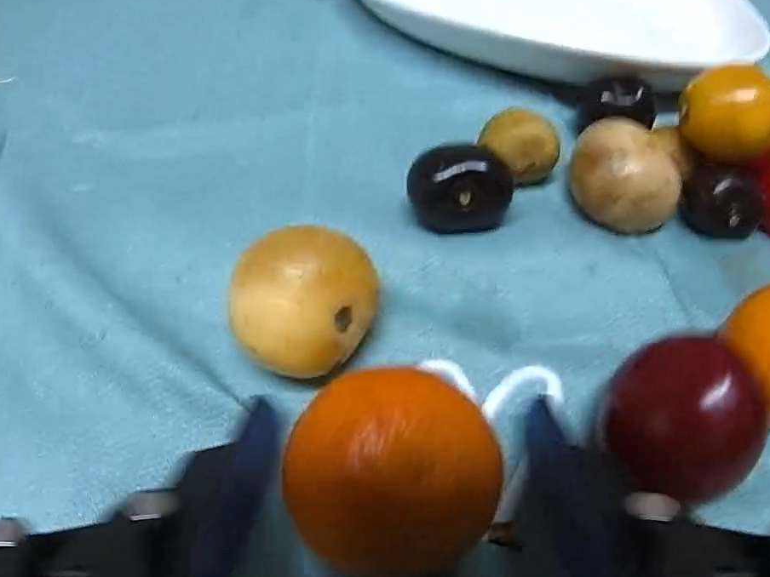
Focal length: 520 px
If the image were rotated 90 degrees counterclockwise, would the yellow pear-like fruit located at (x=305, y=301) be below or above the dark red apple?
below
A scan reads the image's pixels row by row starting from the bottom. Which does it reach first, the dark red apple or the yellow pear-like fruit located at (x=305, y=301)?
the dark red apple
With x counting up from the image's left edge, would assigning the dark red apple's x to the yellow pear-like fruit located at (x=305, y=301) by mistake give an x that is too large or too small?
too large
To crop the dark red apple out of the photo while keeping the yellow pear-like fruit located at (x=305, y=301), which edge should you trim from: bottom or top?
bottom
